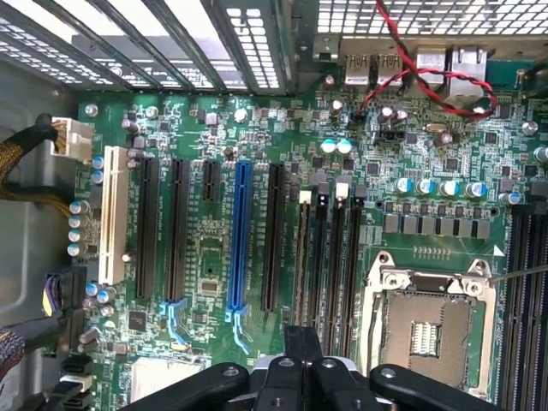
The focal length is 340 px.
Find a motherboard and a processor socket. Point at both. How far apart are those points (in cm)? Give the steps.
Motherboard: pixel (246, 217), depth: about 20.6 cm
Processor socket: pixel (417, 317), depth: about 20.3 cm
Gap across the image: about 12.0 cm
Depth gap = 20.6 - 20.3 = 0.3 cm
Distance = sqrt(gap across the image^2 + depth gap^2) = sqrt(12.0^2 + 0.3^2) = 12.0 cm
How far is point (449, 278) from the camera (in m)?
0.20
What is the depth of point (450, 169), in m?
0.20
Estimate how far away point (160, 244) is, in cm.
21.9
